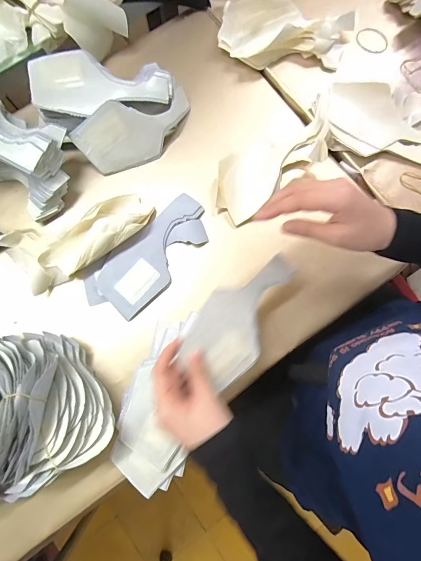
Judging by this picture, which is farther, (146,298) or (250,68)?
(250,68)

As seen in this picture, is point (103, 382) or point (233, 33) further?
point (233, 33)

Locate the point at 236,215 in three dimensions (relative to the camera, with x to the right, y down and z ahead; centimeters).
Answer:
(3.6, -9.1, 47.0)

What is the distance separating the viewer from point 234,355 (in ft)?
1.234

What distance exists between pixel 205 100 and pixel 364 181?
26.6 centimetres

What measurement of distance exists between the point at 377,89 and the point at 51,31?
461 mm

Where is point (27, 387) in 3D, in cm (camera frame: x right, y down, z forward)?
(-19.2, 11.2, 35.1)

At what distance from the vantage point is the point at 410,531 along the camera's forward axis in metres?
0.189

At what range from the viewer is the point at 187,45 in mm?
517

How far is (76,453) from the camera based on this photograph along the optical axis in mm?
374

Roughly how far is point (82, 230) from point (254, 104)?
0.322 m

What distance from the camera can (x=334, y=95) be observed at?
1.571ft

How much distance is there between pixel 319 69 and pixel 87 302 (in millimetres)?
486

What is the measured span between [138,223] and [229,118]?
224 millimetres

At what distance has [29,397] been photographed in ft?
1.138

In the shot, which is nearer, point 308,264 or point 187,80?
point 308,264

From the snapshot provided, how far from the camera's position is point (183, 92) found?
19.21 inches

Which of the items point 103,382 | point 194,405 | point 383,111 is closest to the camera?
point 194,405

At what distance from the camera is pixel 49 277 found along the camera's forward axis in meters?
0.445

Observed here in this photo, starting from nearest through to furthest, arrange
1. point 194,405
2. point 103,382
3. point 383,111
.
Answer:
point 194,405 < point 103,382 < point 383,111

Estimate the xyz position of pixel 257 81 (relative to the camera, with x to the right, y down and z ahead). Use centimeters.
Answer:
(7.3, -30.8, 51.9)

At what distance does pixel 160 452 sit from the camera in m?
0.402

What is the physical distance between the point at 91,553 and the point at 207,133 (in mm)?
1174
